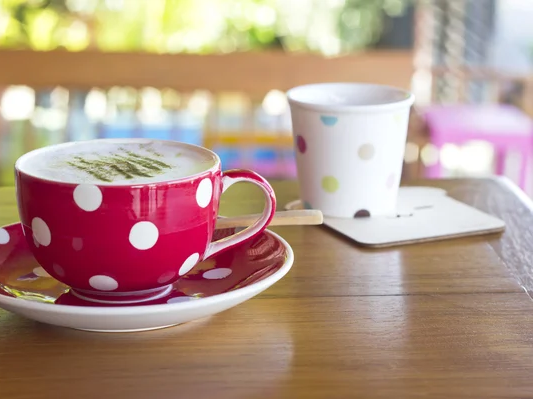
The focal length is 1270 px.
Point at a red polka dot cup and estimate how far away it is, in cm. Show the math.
Position in the image: (127, 225)
Endpoints: (25, 231), (273, 213)
Size in the image = sqrt((273 - 25)^2 + (231 - 213)^2) = 249 px
Physical size ≈ 10.8 cm
Depth = focal length * physical size / size in the image = 1270 * 10.8 / 249 = 55.1 cm
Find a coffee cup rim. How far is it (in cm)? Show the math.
Position in the image: (120, 140)
Endpoints: (14, 164), (220, 162)
Size in the image = sqrt((220 - 14)^2 + (164 - 162)^2) = 206 px
Physical size ≈ 9.3 cm
Depth = focal length * physical size / size in the image = 1270 * 9.3 / 206 = 57.3 cm
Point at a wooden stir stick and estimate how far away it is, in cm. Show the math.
Position in the image: (276, 219)
Endpoints: (216, 223), (322, 216)
Size in the image = sqrt((322 - 216)^2 + (223 - 216)^2) = 106 px
Physical size ≈ 5.5 cm
Depth = focal length * physical size / size in the image = 1270 * 5.5 / 106 = 65.9 cm
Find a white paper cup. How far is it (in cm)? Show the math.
Position in the image: (349, 146)
Endpoints: (346, 83), (353, 217)
Size in the image = sqrt((353 - 346)^2 + (217 - 83)^2) = 134 px
Physical size ≈ 8.0 cm
Depth = focal length * physical size / size in the image = 1270 * 8.0 / 134 = 75.8 cm
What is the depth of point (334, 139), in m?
0.752
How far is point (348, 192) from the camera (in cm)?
76.1
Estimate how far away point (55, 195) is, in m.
0.545
